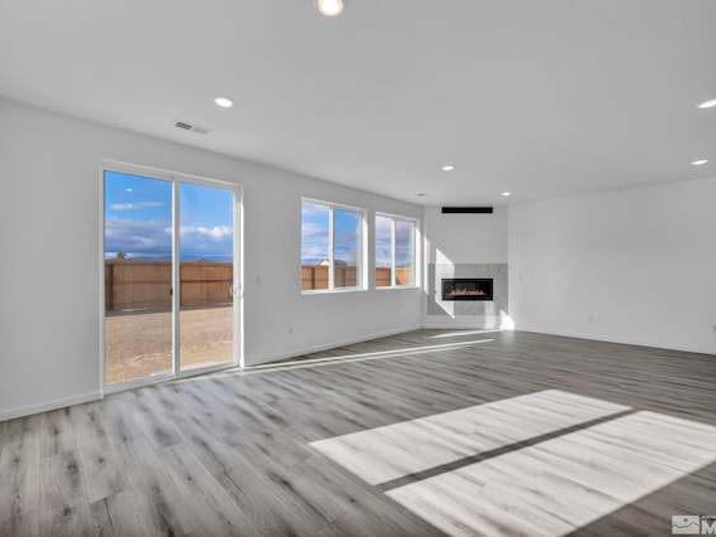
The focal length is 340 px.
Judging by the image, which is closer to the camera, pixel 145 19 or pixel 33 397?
pixel 145 19

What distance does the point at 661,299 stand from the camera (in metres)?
5.85

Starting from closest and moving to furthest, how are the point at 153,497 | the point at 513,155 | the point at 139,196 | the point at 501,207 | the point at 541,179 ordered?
1. the point at 153,497
2. the point at 139,196
3. the point at 513,155
4. the point at 541,179
5. the point at 501,207

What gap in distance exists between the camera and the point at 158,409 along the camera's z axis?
3067 millimetres

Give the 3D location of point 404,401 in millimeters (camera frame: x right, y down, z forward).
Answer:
(444, 1306, 3358)

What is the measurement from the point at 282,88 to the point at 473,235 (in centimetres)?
603

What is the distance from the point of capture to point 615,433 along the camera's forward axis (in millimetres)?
2747

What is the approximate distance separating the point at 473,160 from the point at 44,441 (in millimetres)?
5141

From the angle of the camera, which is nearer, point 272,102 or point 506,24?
point 506,24

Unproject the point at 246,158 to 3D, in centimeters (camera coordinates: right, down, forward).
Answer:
(-146, -143, 436)

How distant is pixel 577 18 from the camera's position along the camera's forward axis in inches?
76.3

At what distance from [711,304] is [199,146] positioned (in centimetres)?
770

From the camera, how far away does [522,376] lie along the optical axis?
424 centimetres

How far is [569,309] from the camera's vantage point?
6795 millimetres

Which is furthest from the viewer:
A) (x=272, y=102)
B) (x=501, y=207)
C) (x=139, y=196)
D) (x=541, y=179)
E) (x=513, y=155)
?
(x=501, y=207)

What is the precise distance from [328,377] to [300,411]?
3.30ft

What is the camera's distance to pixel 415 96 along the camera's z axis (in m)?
2.80

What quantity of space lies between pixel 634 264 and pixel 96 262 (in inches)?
311

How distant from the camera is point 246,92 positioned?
2.71m

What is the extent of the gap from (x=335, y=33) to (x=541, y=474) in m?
2.99

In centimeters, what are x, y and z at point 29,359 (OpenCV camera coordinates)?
(-288, 80, 286)

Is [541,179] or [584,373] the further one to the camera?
[541,179]

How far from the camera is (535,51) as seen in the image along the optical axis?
222 centimetres
